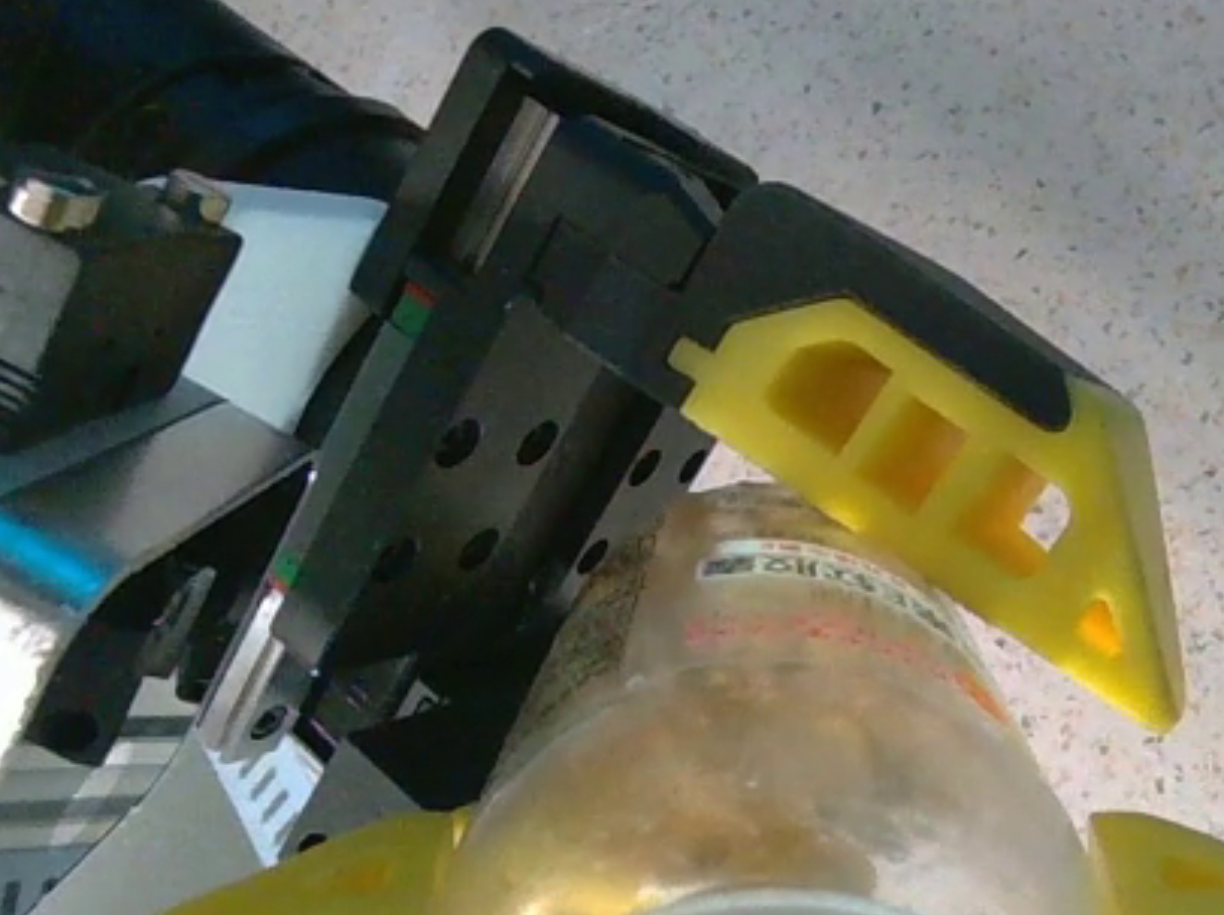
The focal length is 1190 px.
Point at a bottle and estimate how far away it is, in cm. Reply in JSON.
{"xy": [769, 907], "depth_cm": 6.7}
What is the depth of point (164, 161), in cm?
16.0
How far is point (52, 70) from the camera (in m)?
0.150
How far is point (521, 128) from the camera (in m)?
0.131
